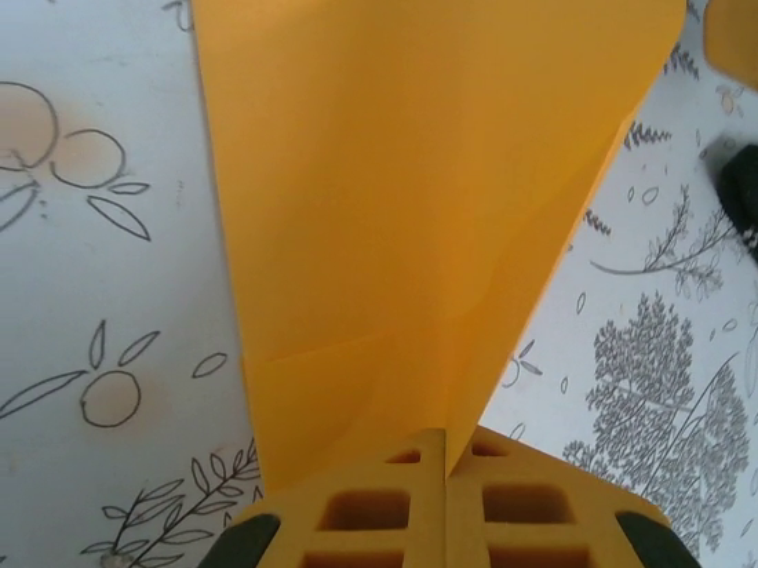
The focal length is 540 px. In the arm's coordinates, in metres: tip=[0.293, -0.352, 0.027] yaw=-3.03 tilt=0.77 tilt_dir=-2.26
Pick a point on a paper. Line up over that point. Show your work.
Paper: pixel (427, 86)
Where the gripper would land: (398, 432)
Offset right in the picture ~ 0.008 m
Offset up in the picture ~ 0.071 m
Picture right, in the arm's axes = (cos(yaw), sin(yaw)) = (cos(-3.03), sin(-3.03)) = (-0.994, -0.111)
Picture up, in the arm's axes = (-sin(yaw), cos(yaw)) = (0.111, -0.994)
Move = offset right * picture right + offset up * picture up = 0.008 * (-0.994, -0.111) + 0.071 * (0.111, -0.994) = (0.000, -0.071) m
New position = tip + move = (0.293, -0.352) + (0.000, -0.071) = (0.293, -0.423) m
Length of the move = sqrt(0.000**2 + (-0.071)**2) = 0.071 m
Already lined up (within 0.02 m)? 0.071 >= 0.02, so no
